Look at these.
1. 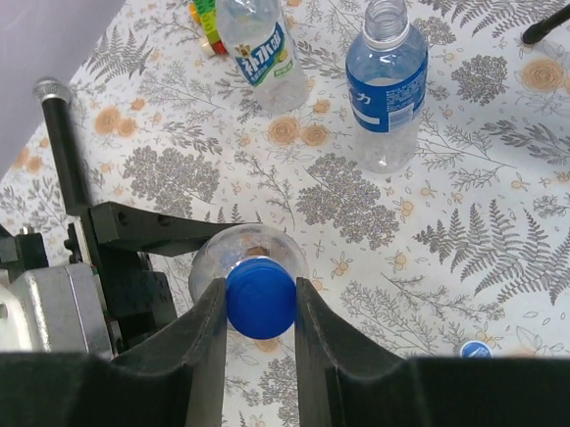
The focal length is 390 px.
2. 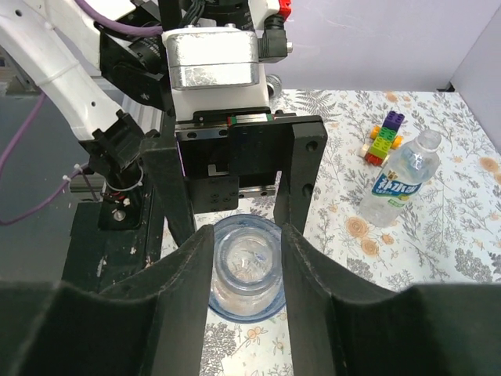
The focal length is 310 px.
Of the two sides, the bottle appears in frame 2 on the right.
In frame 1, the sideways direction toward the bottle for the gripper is right.
